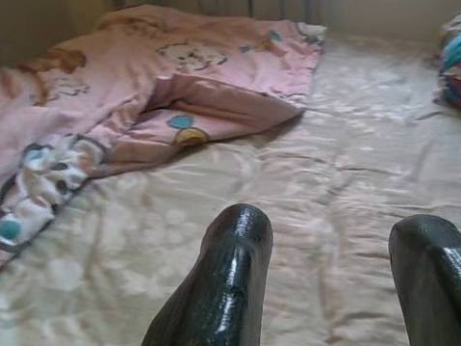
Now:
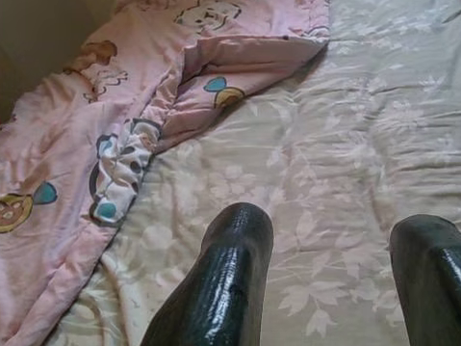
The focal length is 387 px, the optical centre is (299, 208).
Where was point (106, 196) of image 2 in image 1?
[13, 212]
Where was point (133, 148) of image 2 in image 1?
[66, 166]
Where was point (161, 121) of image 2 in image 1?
[108, 145]
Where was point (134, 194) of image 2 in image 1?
[50, 217]
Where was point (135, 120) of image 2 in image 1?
[78, 137]
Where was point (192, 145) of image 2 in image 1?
[138, 177]
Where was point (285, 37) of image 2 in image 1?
[264, 93]
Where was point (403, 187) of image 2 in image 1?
[355, 273]
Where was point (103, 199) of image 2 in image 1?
[8, 216]
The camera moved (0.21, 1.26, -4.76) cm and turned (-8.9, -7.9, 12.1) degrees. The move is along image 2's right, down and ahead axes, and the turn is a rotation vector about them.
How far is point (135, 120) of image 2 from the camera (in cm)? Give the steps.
Match in image 1: (78, 137)
Lens distortion: small
Corrected for the turn = (78, 137) rotated by (8.9, 7.9, -12.1) degrees = (123, 122)
Disparity in x = 123 - 135 = -12 px
Pixels from centre = 123 - 299 = -176 px
Depth = (focal length · move right - pixels from centre · move ahead) / disparity = (387 · 0.21 - (-176) · (-4.76)) / (-12) = (81.27 - 837.76) / (-12) = -756.49 / (-12) = 63.0 cm
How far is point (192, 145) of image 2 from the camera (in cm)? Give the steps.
Match in image 1: (138, 177)
Lens distortion: small
Corrected for the turn = (138, 177) rotated by (8.9, 7.9, -12.1) degrees = (186, 147)
Disparity in x = 186 - 192 = -6 px, too small to triangulate
Depth ≈ 66.2 cm
